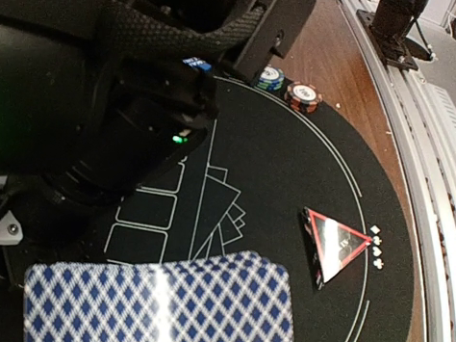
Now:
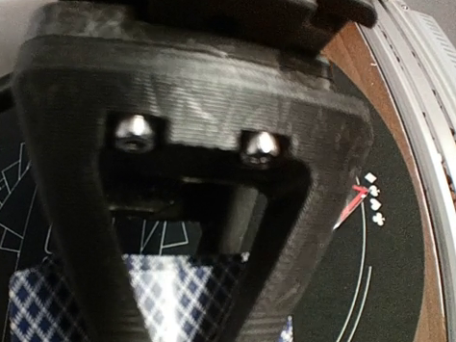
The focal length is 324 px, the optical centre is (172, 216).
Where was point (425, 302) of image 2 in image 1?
[411, 335]
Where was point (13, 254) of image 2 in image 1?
hidden
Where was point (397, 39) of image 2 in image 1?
[412, 110]
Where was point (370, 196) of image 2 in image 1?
[373, 244]
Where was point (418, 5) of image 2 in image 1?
[435, 78]
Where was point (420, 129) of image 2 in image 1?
[422, 192]
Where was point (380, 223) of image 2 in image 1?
[379, 266]
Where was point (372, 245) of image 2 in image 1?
[371, 283]
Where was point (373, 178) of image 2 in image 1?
[377, 230]
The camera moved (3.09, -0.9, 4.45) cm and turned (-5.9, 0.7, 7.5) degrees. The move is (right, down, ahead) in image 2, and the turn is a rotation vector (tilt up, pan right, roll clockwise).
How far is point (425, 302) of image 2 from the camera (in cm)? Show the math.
Match in image 1: (411, 335)
Lens distortion: too large to triangulate
Estimated depth ≈ 16.6 cm
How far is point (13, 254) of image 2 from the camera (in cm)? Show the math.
Match in image 1: hidden, so can't triangulate
Estimated depth ≈ 20.6 cm
